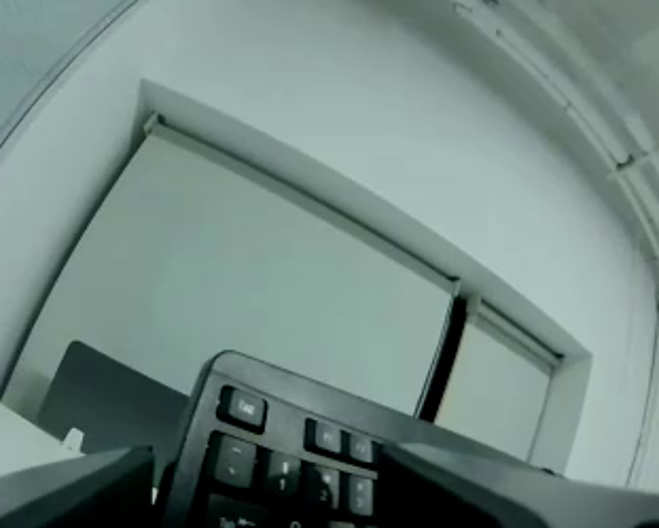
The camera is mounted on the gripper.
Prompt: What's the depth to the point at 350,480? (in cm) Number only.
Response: 10.0

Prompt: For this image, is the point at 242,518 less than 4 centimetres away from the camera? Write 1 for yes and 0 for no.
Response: 0

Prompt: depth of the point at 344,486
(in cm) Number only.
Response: 9.8

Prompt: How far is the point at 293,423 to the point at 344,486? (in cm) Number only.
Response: 3.0

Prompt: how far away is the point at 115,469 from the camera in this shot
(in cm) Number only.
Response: 5.7

